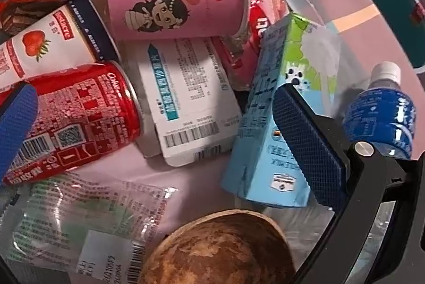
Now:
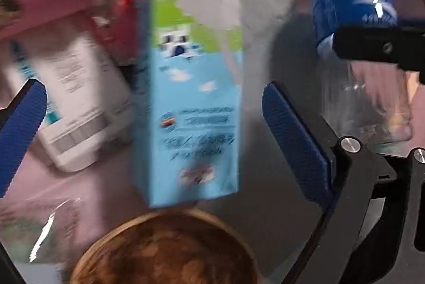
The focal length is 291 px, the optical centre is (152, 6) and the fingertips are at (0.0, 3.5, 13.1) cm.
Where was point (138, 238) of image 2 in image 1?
[208, 236]
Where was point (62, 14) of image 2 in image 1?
[211, 34]
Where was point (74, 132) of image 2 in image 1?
[186, 132]
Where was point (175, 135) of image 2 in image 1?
[279, 145]
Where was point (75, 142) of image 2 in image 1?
[184, 141]
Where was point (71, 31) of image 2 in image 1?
[204, 51]
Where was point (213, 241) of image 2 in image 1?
[265, 254]
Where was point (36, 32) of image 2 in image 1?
[176, 43]
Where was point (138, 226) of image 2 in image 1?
[219, 220]
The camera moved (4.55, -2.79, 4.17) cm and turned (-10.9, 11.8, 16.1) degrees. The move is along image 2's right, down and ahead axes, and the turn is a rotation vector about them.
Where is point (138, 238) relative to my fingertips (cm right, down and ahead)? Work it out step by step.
Same point in image 1: (208, 236)
Lens distortion: too large to triangulate
Estimated depth ≈ 12.5 cm
Right of the camera ≈ -0.8 cm
Down from the camera ≈ 13.0 cm
From the fingertips = (right, down, depth) - fingertips = (-0.8, 13.0, 12.5) - (0.0, 3.5, 13.1) = (-0.8, 9.5, -0.6) cm
Is that point where the fingertips would close? no
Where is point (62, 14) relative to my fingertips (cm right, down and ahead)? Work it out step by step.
Same point in image 1: (211, 34)
Lens distortion: small
Corrected for the turn = (211, 34) rotated by (10.9, -11.8, -16.1) degrees = (149, -30)
Disparity in x = 149 - 62 = 87 px
Pixels from centre = 149 - 152 = -3 px
Depth = (focal length × move right - pixels from centre × move ahead) / disparity = (291 × 4.55 - (-3) × 4.17) / 87 = (1324.05 - (-12.51)) / 87 = 1336.56 / 87 = 15.4 cm
Right of the camera ≈ -4.9 cm
Down from the camera ≈ 0.4 cm
From the fingertips = (right, down, depth) - fingertips = (-4.9, 0.4, 15.4) - (0.0, 3.5, 13.1) = (-4.9, -3.1, 2.3) cm
Is that point where the fingertips would close? no
